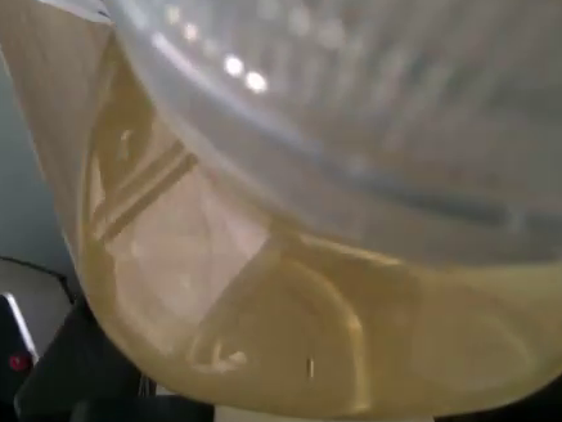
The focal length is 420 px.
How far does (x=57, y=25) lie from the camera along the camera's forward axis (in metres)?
0.423

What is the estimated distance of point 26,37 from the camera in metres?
0.407

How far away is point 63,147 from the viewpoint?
14.64 inches

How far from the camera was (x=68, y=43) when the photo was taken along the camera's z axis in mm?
420

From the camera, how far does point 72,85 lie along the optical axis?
0.404 m

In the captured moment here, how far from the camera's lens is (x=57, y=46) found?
414mm

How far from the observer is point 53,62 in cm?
40.7

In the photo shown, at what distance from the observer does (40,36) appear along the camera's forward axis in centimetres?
41.3

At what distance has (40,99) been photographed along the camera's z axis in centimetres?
38.6
